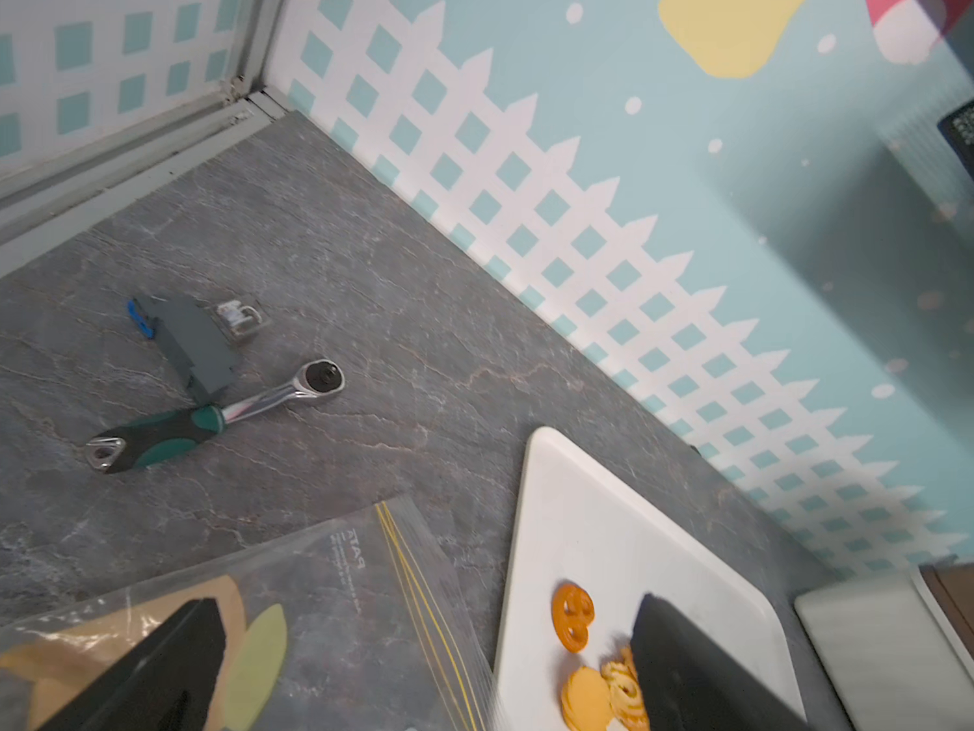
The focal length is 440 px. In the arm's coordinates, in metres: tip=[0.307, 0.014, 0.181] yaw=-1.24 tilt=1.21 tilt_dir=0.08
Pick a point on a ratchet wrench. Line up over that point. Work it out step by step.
Ratchet wrench: pixel (197, 423)
Going straight down, the gripper lands at: (230, 687)
Error right in the image ≈ -0.050 m
Error up in the image ≈ 0.110 m
Image right, in the arm's axes = (cos(yaw), sin(yaw)) = (cos(-1.24), sin(-1.24)) = (0.325, -0.946)
Image up, in the arm's axes = (-sin(yaw), cos(yaw)) = (0.946, 0.325)
Move = error right · image right + error up · image up = -0.050 · (0.325, -0.946) + 0.110 · (0.946, 0.325) = (0.088, 0.083) m
New position = tip + move = (0.307, 0.014) + (0.088, 0.083) = (0.395, 0.097) m
Length of the move = √(0.088² + 0.083²) = 0.121 m
Lined up before the move (within 0.02 m)? 0.121 ≥ 0.02, so no
